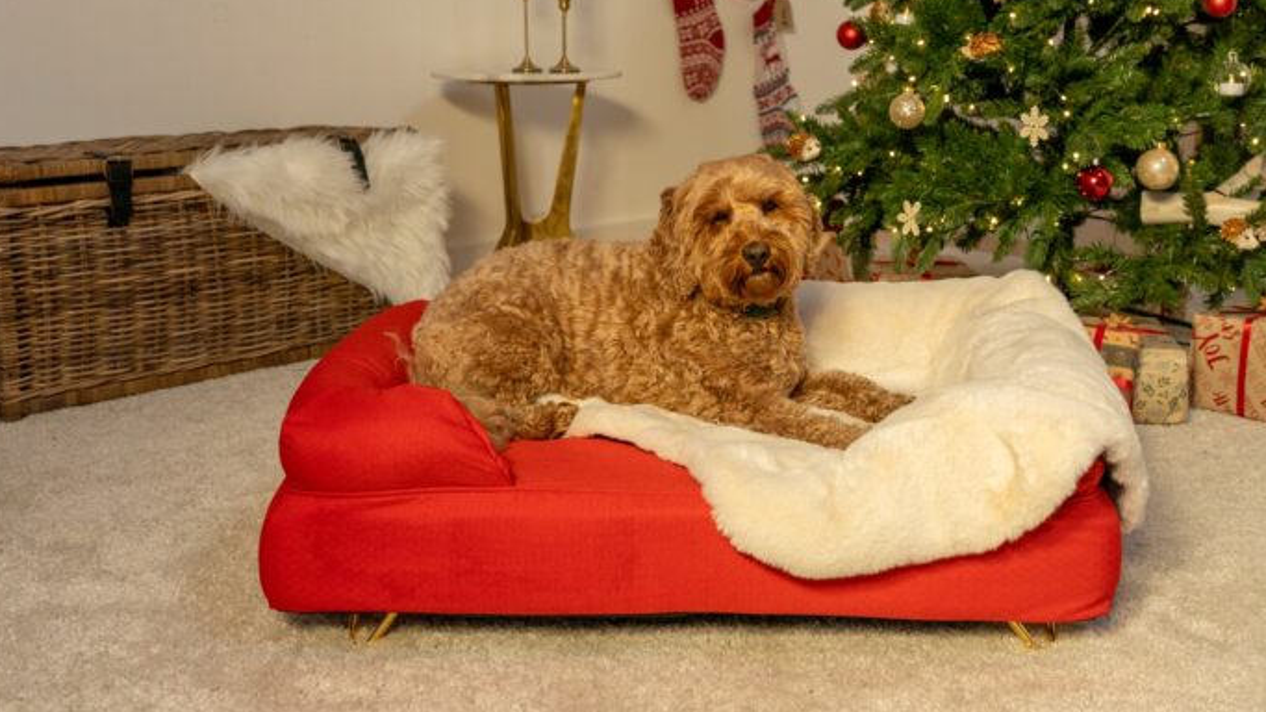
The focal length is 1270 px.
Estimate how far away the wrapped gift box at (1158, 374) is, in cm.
298.2
